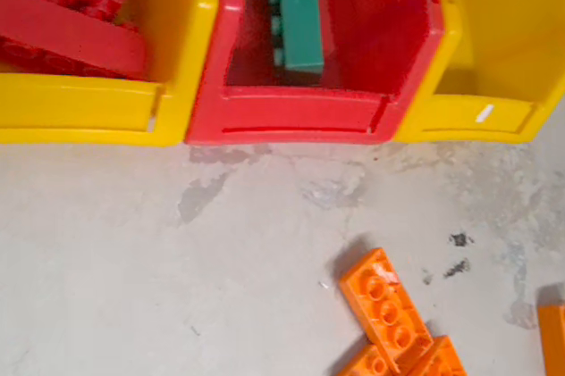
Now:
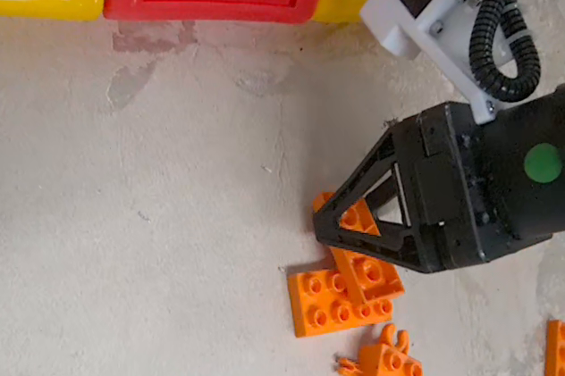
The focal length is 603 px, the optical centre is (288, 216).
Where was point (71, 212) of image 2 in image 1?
[128, 325]
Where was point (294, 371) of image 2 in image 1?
out of view
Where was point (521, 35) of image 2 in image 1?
moved
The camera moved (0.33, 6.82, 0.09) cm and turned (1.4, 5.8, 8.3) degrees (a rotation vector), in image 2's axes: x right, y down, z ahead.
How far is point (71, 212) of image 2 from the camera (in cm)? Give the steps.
In image 1: (128, 325)
Lens distortion: small, but non-square pixels can throw off triangulation
Depth ≈ 26.8 cm
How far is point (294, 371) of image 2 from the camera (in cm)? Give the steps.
In image 1: out of view, so can't triangulate
Depth ≈ 31.7 cm
